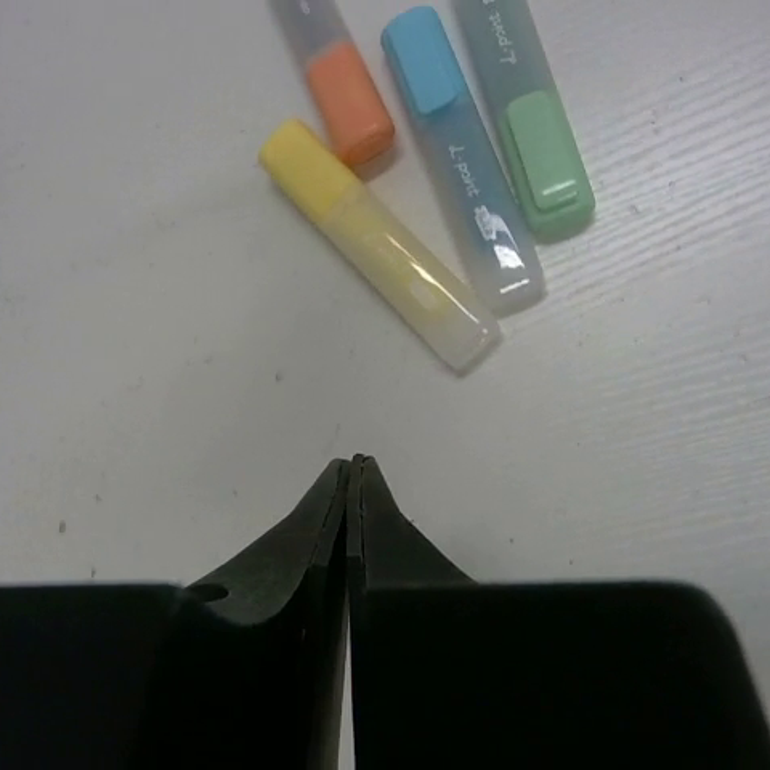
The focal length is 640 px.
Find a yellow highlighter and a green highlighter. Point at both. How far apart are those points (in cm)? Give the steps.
Yellow highlighter: pixel (425, 292), depth ≈ 22.4 cm
Green highlighter: pixel (518, 87), depth ≈ 21.7 cm
Difference in the image plane ≈ 7.7 cm
Depth difference = 22.4 - 21.7 = 0.7 cm
Total distance = sqrt(difference in the image plane^2 + depth difference^2) = sqrt(7.7^2 + 0.7^2) = 7.7 cm
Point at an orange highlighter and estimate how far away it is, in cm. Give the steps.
Location: (358, 121)
Edge pixels: (308, 86), (363, 61)
Span in the image = sqrt((363 - 308)^2 + (86 - 61)^2) = 60 px
Physical span ≈ 2.3 cm
Distance from the camera = focal length * physical span / span in the image = 640 * 2.3 / 60 = 24.5 cm
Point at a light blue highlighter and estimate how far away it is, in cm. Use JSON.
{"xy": [496, 244], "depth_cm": 21.7}
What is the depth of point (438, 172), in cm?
23.3
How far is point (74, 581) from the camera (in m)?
0.285
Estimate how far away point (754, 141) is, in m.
0.205
